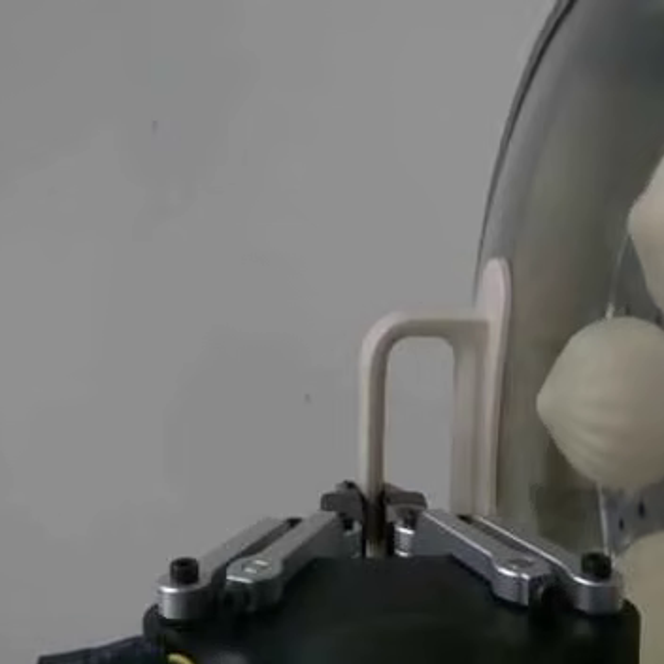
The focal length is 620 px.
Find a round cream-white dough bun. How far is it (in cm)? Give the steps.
Pixel: (610, 397)
Edges: (610, 319), (610, 487)
Apparent size = 487 − 319 = 168 px
Actual size ≈ 7.3 cm
Distance = focal length × actual size ÷ apparent size = 620 × 7.3 ÷ 168 = 26.9 cm
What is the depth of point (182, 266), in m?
0.522
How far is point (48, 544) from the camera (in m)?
0.568
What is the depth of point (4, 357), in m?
0.534
